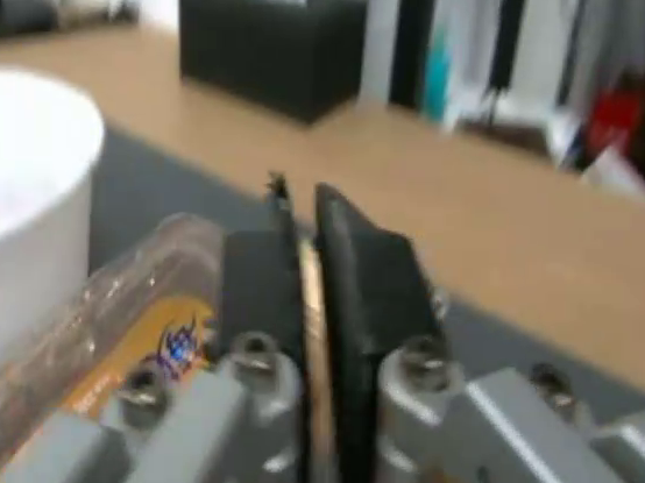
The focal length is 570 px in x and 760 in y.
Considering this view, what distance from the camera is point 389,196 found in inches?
21.42

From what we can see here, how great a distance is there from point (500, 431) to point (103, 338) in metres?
0.30

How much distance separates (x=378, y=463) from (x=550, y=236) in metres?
0.45

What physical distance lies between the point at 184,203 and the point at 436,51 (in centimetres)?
59.7

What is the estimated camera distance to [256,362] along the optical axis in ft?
0.31

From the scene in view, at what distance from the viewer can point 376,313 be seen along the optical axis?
10.6cm

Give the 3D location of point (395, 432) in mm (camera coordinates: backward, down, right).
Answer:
(-93, 23, 11)

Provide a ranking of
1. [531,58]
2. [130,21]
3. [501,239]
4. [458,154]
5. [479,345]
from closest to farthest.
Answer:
[479,345]
[501,239]
[458,154]
[130,21]
[531,58]

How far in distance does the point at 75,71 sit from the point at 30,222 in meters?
0.48

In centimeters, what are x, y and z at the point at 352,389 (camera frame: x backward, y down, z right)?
(-9.9, 1.9, 0.5)

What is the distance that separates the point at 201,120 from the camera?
63.8 cm

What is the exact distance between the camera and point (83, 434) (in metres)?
0.07

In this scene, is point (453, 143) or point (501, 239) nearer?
point (501, 239)

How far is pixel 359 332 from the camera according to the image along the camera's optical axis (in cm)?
10.2

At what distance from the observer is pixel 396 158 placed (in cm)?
60.9

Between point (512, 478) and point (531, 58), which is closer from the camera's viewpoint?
point (512, 478)

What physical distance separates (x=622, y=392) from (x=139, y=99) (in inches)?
21.20

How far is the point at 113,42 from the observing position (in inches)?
31.42

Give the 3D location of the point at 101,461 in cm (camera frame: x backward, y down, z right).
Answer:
(-7.4, 2.2, -3.0)

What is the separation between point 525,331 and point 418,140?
0.888 ft

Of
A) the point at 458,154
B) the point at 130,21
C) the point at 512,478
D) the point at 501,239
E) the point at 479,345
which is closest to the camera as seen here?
the point at 512,478

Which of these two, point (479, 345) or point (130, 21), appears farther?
point (130, 21)

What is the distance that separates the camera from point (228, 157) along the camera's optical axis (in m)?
0.57
